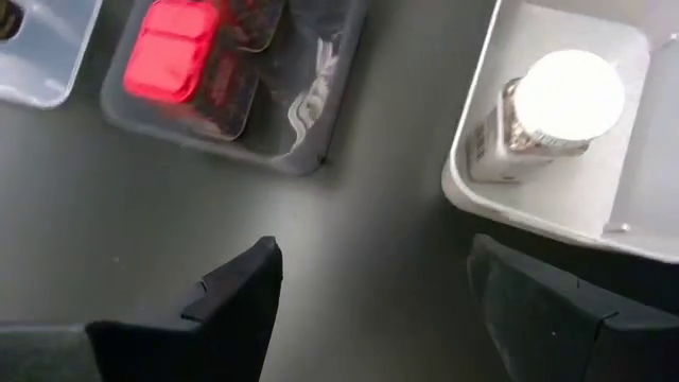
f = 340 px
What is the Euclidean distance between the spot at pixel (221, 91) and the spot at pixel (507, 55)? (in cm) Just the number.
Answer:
22.5
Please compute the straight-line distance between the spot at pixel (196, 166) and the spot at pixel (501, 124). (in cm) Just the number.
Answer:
23.0
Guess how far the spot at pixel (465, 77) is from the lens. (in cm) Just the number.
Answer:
27.8
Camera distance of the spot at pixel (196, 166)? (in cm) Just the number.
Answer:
28.5
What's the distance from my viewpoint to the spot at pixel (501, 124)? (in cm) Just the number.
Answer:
18.7
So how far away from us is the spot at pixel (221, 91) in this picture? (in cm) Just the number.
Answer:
23.7
